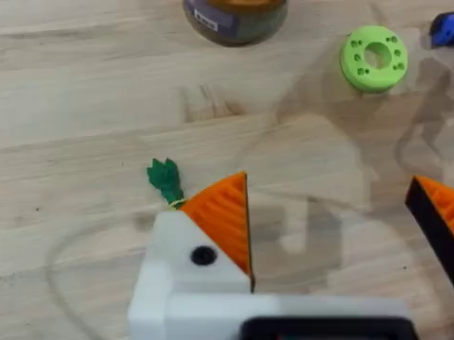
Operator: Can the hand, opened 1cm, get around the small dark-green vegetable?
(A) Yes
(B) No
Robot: (B)
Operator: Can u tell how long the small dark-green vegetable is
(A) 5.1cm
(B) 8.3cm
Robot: (A)
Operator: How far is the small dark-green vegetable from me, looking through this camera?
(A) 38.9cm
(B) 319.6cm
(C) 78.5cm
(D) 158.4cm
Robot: (A)
